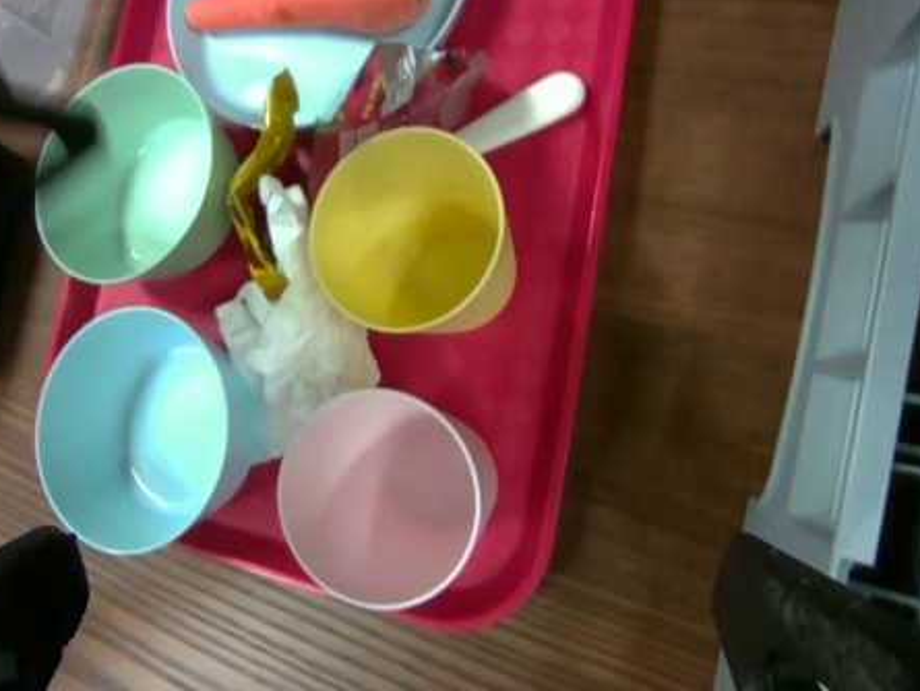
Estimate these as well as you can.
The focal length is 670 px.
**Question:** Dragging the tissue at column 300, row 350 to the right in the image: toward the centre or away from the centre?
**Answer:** Toward the centre.

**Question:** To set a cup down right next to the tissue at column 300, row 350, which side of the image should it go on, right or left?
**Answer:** Left.

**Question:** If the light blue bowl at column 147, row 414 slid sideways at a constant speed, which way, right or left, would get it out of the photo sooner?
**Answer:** Left.

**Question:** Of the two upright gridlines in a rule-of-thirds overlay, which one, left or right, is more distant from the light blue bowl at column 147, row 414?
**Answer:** Right.

